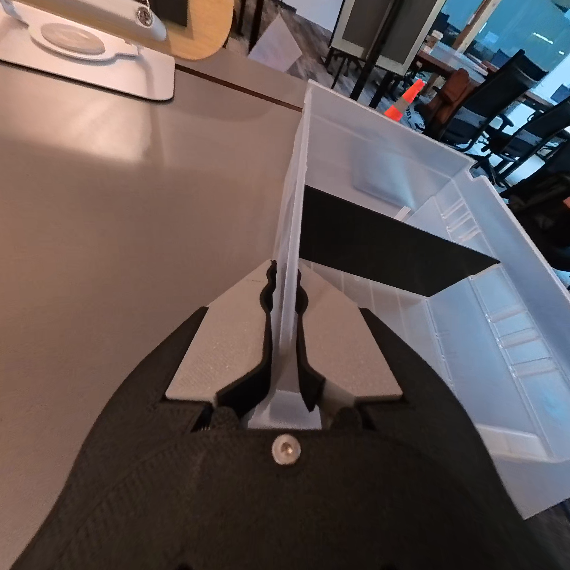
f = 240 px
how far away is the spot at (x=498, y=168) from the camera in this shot 3.285 metres.
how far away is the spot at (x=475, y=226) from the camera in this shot 0.243 metres.
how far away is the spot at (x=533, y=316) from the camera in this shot 0.183 metres.
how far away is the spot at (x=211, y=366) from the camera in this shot 0.071 metres.
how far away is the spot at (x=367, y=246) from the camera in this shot 0.216 metres.
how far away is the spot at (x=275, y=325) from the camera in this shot 0.126 metres.
